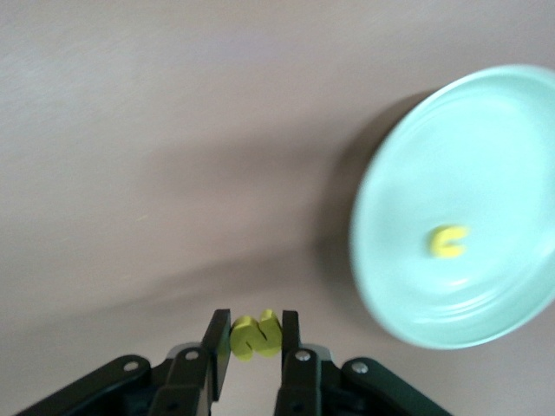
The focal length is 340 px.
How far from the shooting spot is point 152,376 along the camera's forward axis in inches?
4.34

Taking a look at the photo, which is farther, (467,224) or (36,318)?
(467,224)

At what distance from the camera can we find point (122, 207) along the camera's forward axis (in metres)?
0.203

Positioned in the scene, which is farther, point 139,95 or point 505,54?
point 505,54

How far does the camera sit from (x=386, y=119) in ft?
0.729

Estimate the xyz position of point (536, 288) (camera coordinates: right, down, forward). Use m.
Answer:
(0.205, 0.063, 0.265)

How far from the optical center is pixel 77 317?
213 millimetres

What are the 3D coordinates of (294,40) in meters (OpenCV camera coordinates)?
(0.009, -0.101, 0.199)

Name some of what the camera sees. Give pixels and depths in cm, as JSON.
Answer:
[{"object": "green plate", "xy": [486, 156], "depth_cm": 23.9}]

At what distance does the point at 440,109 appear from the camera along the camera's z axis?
0.216 meters

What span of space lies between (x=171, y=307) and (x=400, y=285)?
164 millimetres

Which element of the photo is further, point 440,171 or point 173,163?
point 440,171

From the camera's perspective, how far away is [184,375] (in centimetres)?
10.4

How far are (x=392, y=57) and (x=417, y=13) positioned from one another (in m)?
0.031

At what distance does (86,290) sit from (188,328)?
0.230ft

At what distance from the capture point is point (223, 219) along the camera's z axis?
21.7 cm

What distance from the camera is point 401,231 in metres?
0.239

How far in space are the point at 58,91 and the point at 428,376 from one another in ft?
1.127
